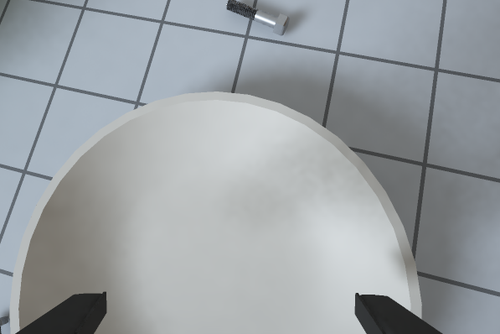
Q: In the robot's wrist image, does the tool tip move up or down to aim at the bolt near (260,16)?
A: Go up.
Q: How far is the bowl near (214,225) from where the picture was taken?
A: Estimated at 0.119 m.
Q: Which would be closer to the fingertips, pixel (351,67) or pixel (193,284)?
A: Closer one's pixel (193,284).
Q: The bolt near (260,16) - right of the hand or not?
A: Yes.
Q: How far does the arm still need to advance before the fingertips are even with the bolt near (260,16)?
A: Something like 0.056 m.
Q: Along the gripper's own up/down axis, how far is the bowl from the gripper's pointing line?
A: Offset is 0.008 m up.
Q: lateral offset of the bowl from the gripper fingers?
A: Probably 0.006 m to the left.
